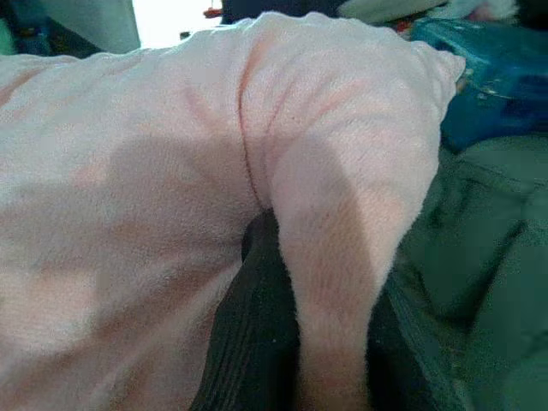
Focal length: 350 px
Estimate the camera's range to pixel column 302, row 161. Measure in centimeters. Round it. Leave out the unit.
8

Estimate the camera's range to pixel column 209, row 178. Measure in centimeters. Round it. Leave out the unit.
10

Estimate the camera's range to pixel column 294, row 82. Measure in centimeters. Round it. Leave out the unit.
10

Estimate the camera's range to pixel column 161, row 337. Measure in centimeters. Round it. Leave out the unit.
8

Estimate the camera's range to pixel column 27, row 185. Measure in centimeters. Round it. Leave out the unit.
9

Estimate the camera's range to pixel column 367, row 68. Measure in centimeters. Round it. Leave out the unit.
10

Is pixel column 244, row 134 more than 14 cm from where the picture was taken? (Y/N)
N

How far is pixel column 161, row 337 from pixel column 294, row 82? Measure in centimeters. Round it. Leave out the unit.
8

